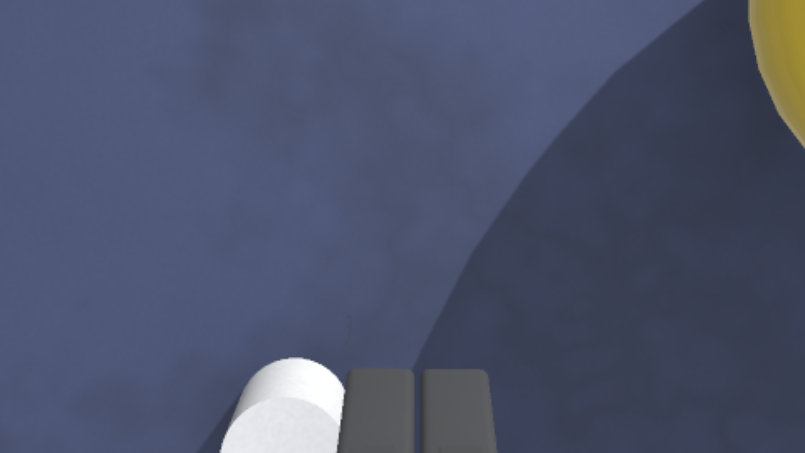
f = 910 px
Q: Based on the wrist camera image, which vertical direction must the end effector shift to point directly at the spot at pixel (688, 64)?
[1] up
[2] down
1
Tell me whether the cap located at (284, 442) is left or right of the end effector.
[1] right
[2] left
2
In the direction the gripper is pointing, how far off is the spot at pixel (488, 79)?
[1] 19 mm
[2] 9 mm
[3] 74 mm
[4] 37 mm
4
in my own camera frame should I move up or down so I'm pointing straight at the spot at pixel (488, 79)
[1] down
[2] up
2
In the gripper frame, how far must I translate up or down so I'm aligned with the cap located at (284, 442), in millimetres? No need to be exact.
Down 10 mm
